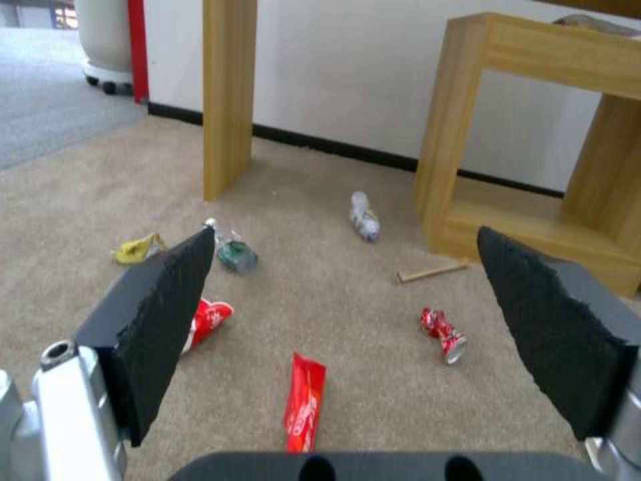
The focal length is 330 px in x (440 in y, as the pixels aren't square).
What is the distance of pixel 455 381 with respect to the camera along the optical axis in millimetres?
572

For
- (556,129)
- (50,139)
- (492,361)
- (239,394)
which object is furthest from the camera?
(556,129)

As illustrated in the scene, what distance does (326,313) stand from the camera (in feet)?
2.15

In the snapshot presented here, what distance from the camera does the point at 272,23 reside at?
136.2cm

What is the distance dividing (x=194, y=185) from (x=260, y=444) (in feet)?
2.45

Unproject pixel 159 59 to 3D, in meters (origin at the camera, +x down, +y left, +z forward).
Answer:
(-0.612, 0.731, 1.431)

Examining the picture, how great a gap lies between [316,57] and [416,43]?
425mm

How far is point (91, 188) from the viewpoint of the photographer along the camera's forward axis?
89.7 centimetres

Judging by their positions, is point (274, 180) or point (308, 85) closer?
point (274, 180)

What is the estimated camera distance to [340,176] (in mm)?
1275

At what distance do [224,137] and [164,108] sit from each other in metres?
0.71

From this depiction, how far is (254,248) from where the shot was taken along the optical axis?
2.609 feet

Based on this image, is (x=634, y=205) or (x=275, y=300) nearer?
(x=275, y=300)

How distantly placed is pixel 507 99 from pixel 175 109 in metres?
1.49

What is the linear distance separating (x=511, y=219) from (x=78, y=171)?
131.2cm

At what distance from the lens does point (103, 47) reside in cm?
161.4

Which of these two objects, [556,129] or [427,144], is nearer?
[427,144]

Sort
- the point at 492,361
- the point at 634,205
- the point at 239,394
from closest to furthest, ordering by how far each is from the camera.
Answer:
1. the point at 239,394
2. the point at 492,361
3. the point at 634,205

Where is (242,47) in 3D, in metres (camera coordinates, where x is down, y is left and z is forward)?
(-0.468, 0.256, 1.031)

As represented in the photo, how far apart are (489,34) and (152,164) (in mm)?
1047

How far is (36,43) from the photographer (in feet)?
8.18

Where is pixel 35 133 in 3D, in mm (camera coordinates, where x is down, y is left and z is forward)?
(-291, 1040, 1145)

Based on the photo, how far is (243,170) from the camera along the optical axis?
117.7cm
